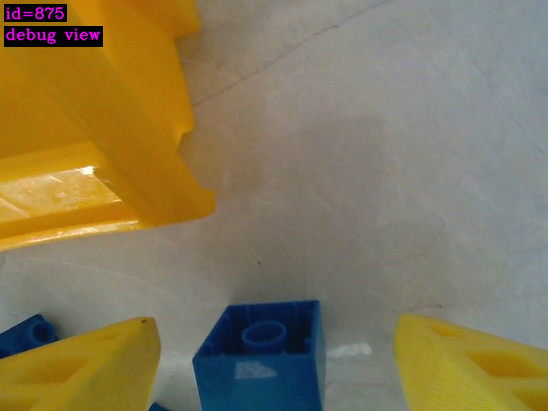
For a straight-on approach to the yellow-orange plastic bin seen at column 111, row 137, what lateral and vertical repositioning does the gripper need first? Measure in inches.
1.1 inches to the left and 2.3 inches up, roughly.
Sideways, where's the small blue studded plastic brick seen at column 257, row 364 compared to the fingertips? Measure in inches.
Approximately 0.2 inches to the left.
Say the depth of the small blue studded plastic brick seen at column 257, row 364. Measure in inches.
Somewhere near 3.2 inches.
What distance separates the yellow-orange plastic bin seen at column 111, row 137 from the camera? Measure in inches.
2.2 inches or so.
